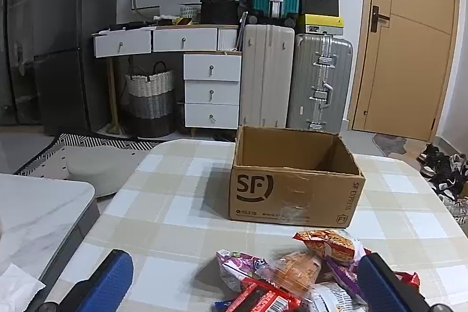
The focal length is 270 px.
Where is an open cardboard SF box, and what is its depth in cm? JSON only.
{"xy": [294, 181], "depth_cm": 41.4}
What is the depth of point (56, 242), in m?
0.490
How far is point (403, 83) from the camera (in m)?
2.202
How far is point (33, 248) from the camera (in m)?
0.456
